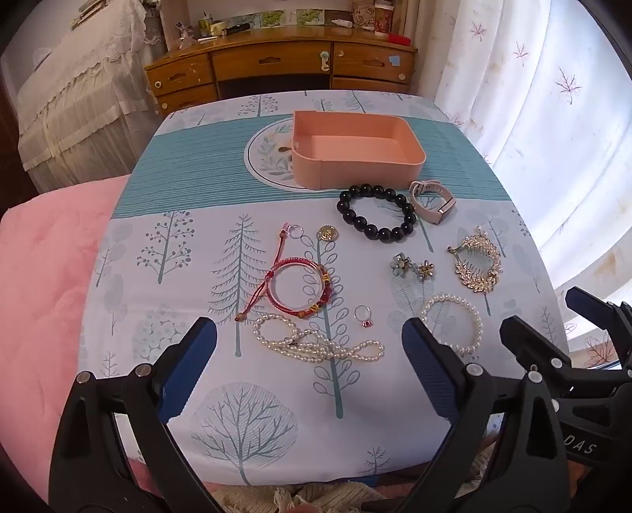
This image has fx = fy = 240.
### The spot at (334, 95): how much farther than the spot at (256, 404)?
About 28.6 centimeters further away.

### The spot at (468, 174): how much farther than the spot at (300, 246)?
About 6.9 centimeters further away.

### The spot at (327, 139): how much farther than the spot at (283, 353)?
About 15.8 centimeters further away.

